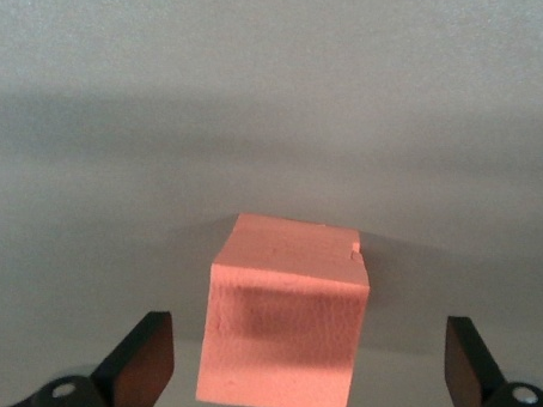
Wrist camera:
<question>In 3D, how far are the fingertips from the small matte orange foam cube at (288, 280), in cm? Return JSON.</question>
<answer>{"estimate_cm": 2.3}</answer>
